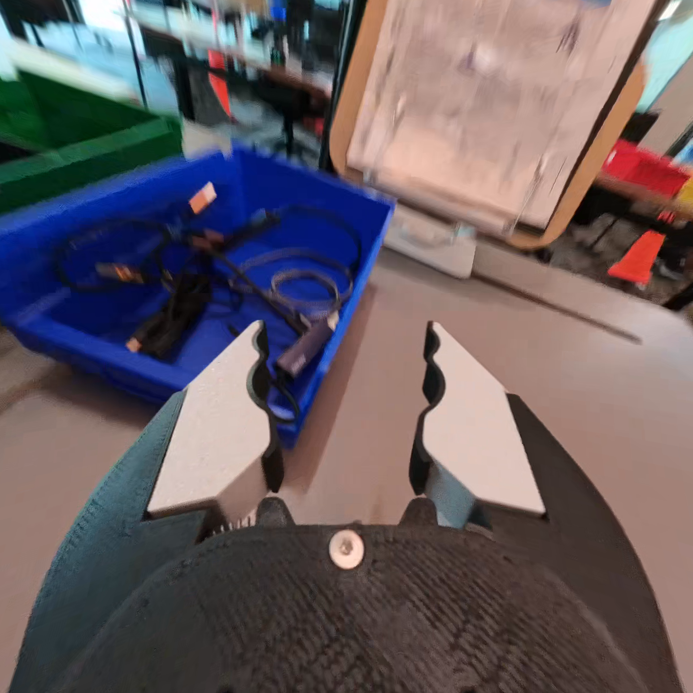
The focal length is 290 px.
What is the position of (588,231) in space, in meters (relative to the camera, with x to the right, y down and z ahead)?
(2.855, -1.354, 3.425)

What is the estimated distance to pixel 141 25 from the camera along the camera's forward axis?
1.422m

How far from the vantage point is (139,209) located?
251 mm

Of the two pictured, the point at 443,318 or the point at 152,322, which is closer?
the point at 152,322

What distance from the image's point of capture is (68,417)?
0.207 m

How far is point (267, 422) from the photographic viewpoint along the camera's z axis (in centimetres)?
7.8

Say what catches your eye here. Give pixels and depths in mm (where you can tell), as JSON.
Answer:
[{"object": "green bin", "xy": [75, 142]}, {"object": "clipped paper", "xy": [480, 112], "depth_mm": 363}, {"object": "blue bin", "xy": [30, 240], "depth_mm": 184}, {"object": "slim dark grey hub", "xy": [304, 352], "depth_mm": 249}]

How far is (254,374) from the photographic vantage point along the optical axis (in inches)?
3.80

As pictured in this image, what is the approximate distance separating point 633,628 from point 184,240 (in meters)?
0.338

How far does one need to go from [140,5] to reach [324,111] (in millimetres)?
3186

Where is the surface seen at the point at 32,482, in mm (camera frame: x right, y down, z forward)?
(-193, 84, 179)

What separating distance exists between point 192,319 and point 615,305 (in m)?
0.717

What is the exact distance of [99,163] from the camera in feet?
0.881

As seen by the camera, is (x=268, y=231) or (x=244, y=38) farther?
(x=244, y=38)

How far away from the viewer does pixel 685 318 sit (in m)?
2.448

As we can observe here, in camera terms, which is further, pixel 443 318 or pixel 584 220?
pixel 584 220

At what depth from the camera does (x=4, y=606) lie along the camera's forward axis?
145mm

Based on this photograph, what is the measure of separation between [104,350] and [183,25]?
2.366 meters
